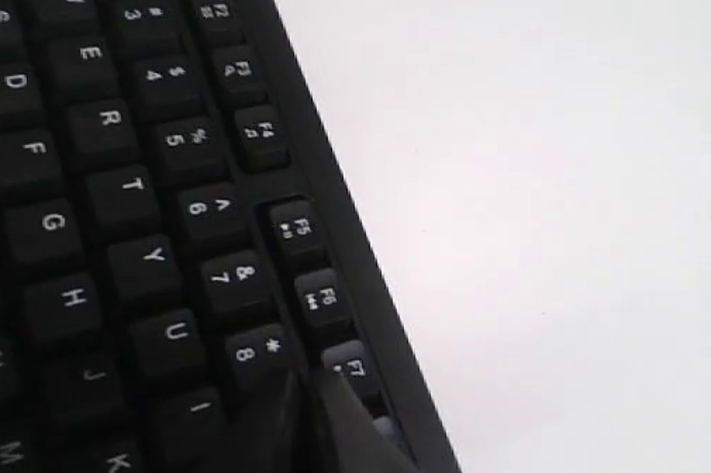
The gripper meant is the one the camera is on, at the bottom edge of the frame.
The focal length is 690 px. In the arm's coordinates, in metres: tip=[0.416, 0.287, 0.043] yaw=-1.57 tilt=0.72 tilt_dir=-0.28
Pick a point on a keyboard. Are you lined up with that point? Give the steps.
Keyboard: pixel (102, 223)
Spot straight below the gripper: (258, 465)
Gap right in the image ≈ -0.038 m
Gap up in the image ≈ 0.054 m
Image right, in the arm's axes = (cos(yaw), sin(yaw)) = (cos(-1.57), sin(-1.57)) = (0.001, -1.000)
Image up, in the arm's axes = (-sin(yaw), cos(yaw)) = (1.000, 0.001)
Move = gap right × image right + gap up × image up = -0.038 × (0.001, -1.000) + 0.054 × (1.000, 0.001) = (0.054, 0.038) m
Goal = tip + move = (0.416, 0.287) + (0.054, 0.038) = (0.470, 0.325) m
Distance to move = √(0.054² + 0.038²) = 0.066 m
Lined up (within 0.02 m)? 0.066 ≥ 0.02, so no
